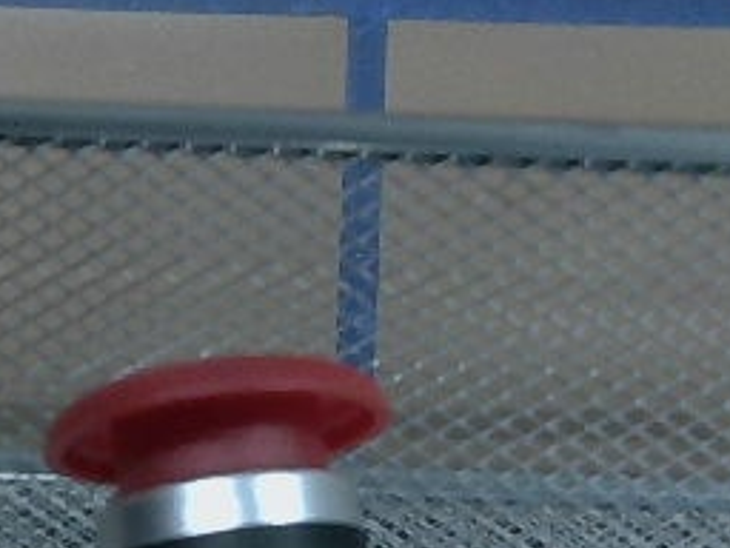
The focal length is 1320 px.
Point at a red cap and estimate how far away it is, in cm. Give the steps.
Location: (169, 423)
Endpoints: (50, 441), (383, 397)
Size in the image = sqrt((383 - 50)^2 + (441 - 397)^2) = 336 px
True size ≈ 4.3 cm
Distance = focal length * true size / size in the image = 1320 * 4.3 / 336 = 16.9 cm
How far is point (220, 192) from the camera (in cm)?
33.7
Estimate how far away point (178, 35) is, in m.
0.334
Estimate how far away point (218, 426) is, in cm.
16.3
